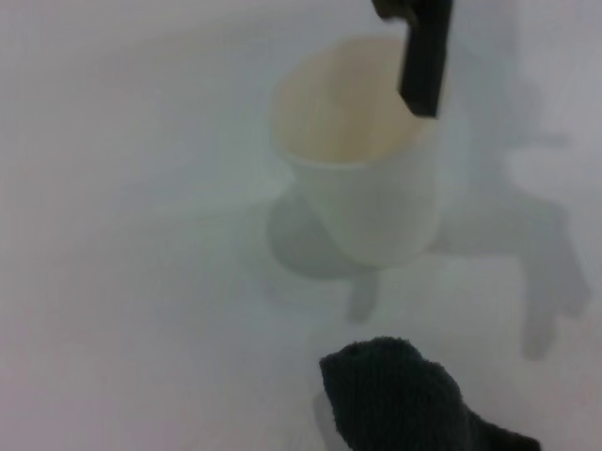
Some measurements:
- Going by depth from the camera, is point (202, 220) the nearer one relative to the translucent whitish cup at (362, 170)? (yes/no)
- no
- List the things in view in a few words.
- a whitish cup, dark gripper parts
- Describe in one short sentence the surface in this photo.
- It is a plain, pale surface with soft shadows on it.
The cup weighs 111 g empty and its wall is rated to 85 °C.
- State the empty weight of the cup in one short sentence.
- The cup weighs 111 g when empty.
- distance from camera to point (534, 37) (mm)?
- The depth is 323 millimeters.
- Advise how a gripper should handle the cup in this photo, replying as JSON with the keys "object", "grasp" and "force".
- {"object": "cup", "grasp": "close the jaws on opposite sides of the wall, keeping it upright", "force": "gentle, so the wall isn't crushed"}
